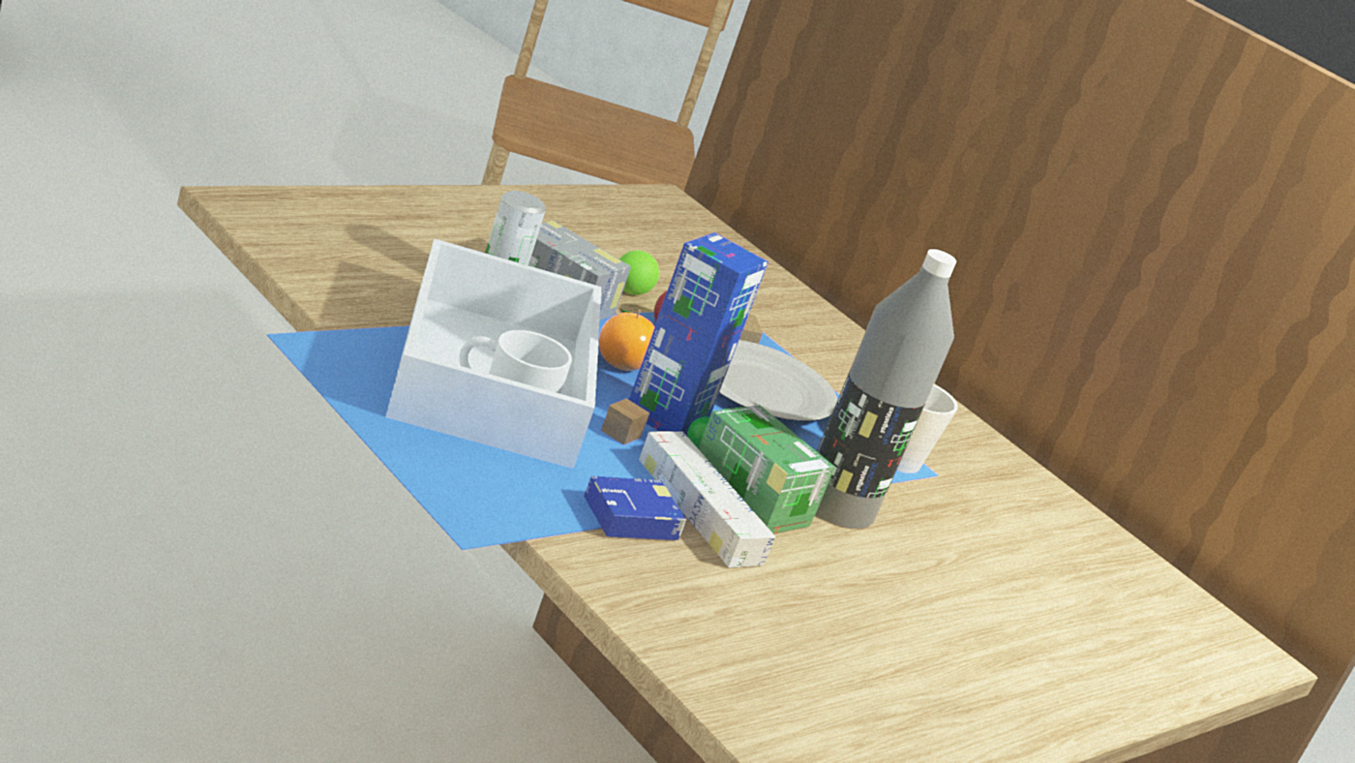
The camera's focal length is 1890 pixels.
Prompt: How much deeper does the surface at [660, 263] sit in the image than the box at [767, 466]?
Response: Around 0.56 m deeper.

Prompt: How much deeper does the ball at [640, 272] sit in the image than the surface at [1002, 701]?
Response: Around 0.53 m deeper.

Prompt: How much deeper does the plate at [777, 383] sit in the image than the surface at [413, 362]?
Response: Around 0.39 m deeper.

Prompt: dist the ball at [640, 272] to the plate at [777, 383]?
Response: About 0.23 m.

